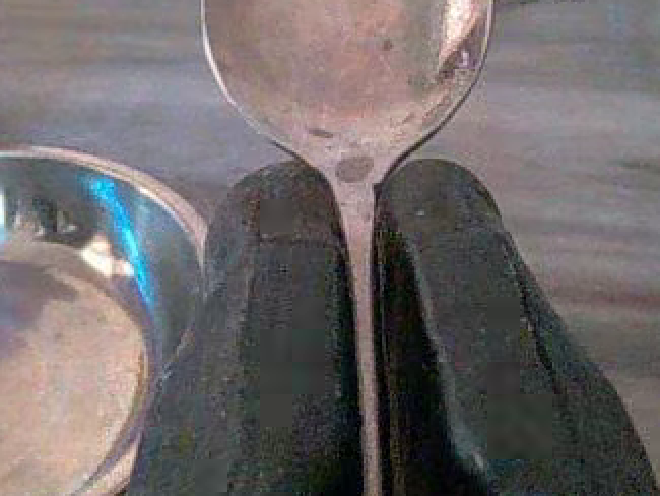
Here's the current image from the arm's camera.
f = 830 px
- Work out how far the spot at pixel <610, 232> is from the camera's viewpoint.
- 228 mm.
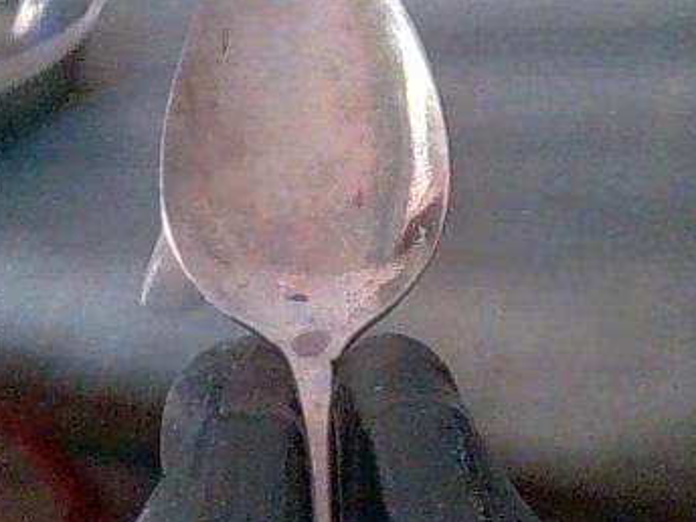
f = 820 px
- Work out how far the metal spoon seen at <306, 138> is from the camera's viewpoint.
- 128 mm.
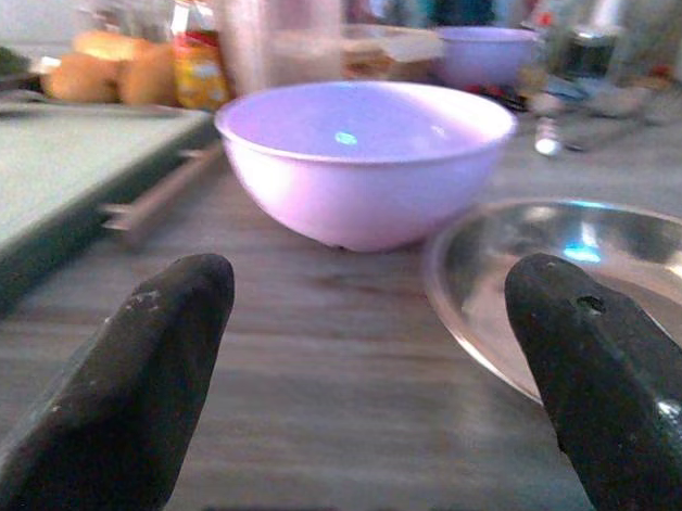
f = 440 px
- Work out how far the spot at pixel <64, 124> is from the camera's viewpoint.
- 350 mm.
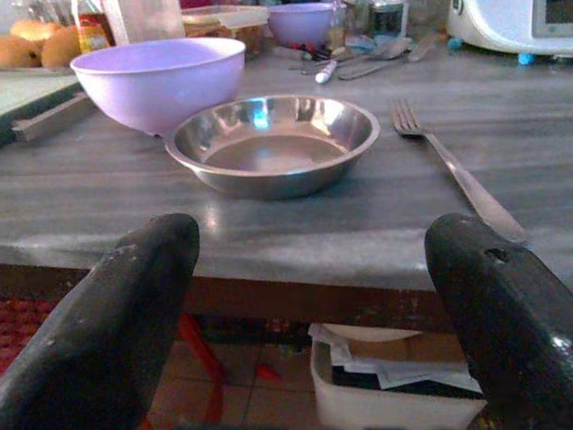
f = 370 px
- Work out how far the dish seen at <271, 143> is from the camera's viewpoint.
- 274 mm.
